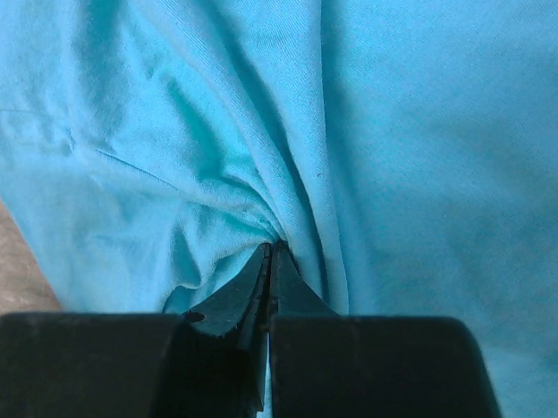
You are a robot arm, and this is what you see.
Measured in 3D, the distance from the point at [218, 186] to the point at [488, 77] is 10 centimeters.
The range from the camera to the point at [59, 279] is 20 centimeters.
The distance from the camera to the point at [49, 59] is 16 centimeters.
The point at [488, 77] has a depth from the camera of 10 centimeters.
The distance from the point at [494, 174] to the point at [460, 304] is 5 centimeters.
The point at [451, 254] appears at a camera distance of 13 centimeters.
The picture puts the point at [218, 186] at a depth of 14 centimeters.
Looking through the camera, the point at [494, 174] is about 11 centimeters away.
